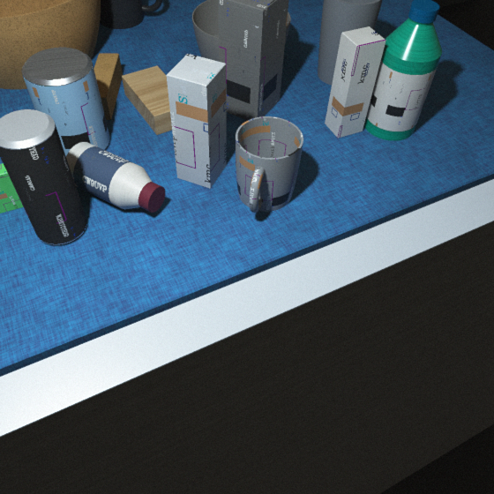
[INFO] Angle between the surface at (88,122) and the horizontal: 90 deg
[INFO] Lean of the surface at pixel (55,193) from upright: 0 deg
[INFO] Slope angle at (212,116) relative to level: 90 deg
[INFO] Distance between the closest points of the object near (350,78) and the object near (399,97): 8 mm
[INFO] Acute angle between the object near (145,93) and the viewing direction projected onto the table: 34 deg
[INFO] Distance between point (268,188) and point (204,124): 93 mm
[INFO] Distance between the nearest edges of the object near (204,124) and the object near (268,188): 24 mm
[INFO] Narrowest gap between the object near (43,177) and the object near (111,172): 18 mm
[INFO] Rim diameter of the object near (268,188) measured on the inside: 66 mm
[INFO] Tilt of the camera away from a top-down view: 39 deg
